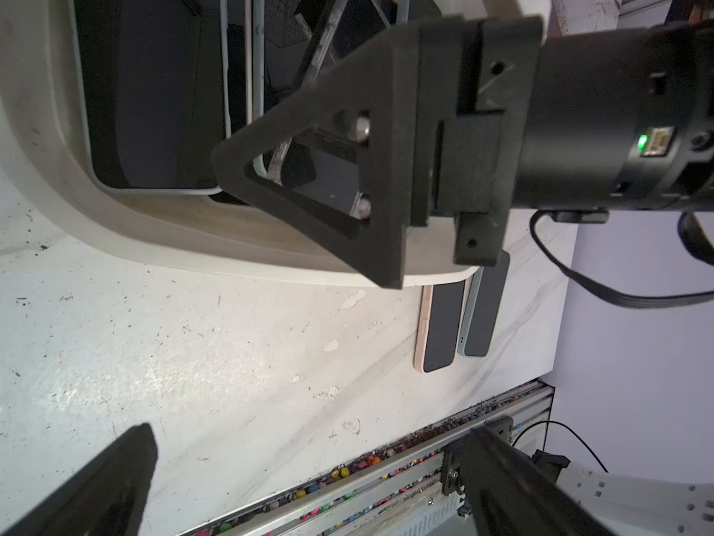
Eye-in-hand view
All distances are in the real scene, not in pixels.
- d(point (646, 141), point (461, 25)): 72 mm
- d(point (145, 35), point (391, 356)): 335 mm
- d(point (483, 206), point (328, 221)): 52 mm
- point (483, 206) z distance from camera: 109 mm
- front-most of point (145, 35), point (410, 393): Point (145, 35)
